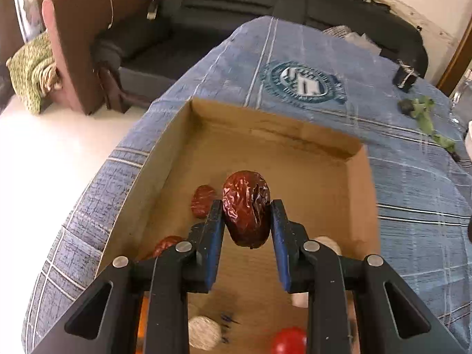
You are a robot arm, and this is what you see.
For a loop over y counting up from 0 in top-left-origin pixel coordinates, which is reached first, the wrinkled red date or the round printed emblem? The round printed emblem
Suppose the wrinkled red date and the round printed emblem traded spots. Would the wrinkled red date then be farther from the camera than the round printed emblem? Yes
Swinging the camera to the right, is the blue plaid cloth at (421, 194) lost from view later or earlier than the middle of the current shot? Later
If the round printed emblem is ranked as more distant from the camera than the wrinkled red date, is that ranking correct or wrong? Correct
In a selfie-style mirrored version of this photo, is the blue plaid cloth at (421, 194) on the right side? No
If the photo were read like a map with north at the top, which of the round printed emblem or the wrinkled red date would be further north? The round printed emblem
